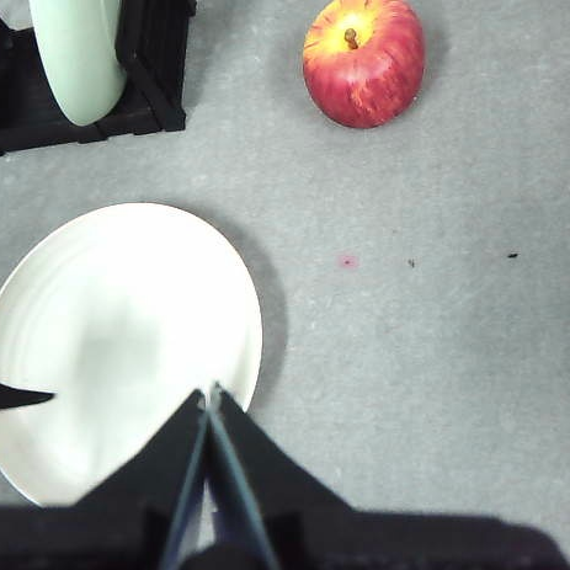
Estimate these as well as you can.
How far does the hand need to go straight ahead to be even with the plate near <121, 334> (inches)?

9.0

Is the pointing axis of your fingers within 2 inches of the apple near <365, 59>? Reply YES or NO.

NO.

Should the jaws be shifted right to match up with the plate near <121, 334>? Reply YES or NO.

NO.

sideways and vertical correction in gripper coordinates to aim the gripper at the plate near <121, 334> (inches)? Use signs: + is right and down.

[-2.5, 3.6]

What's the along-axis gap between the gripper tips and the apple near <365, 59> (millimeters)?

223

